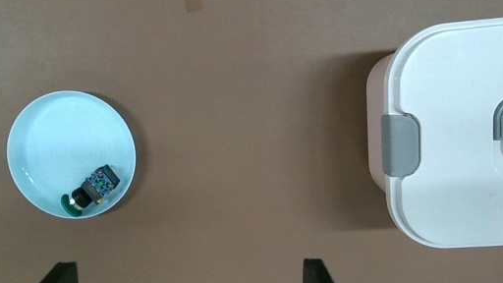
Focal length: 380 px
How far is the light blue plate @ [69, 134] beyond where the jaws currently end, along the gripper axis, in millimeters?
390 millimeters.
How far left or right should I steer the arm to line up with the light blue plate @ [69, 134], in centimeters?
Left by 20.6 centimeters.
